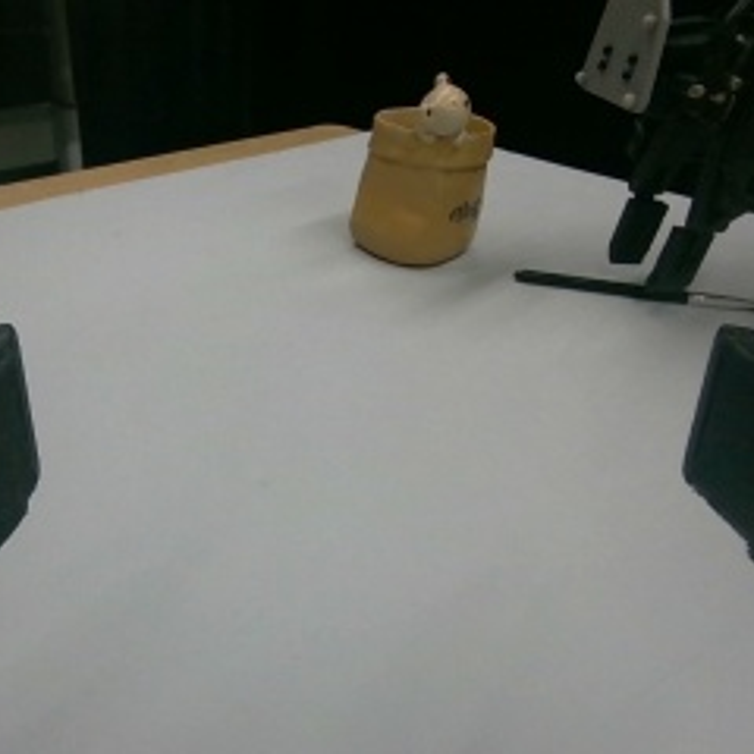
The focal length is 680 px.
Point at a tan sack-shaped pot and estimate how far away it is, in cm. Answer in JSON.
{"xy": [422, 177], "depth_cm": 39.0}
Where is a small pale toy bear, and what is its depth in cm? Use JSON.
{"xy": [444, 105], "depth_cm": 36.2}
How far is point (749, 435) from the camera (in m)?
0.08
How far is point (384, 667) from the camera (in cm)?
18.7
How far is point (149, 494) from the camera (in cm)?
23.6
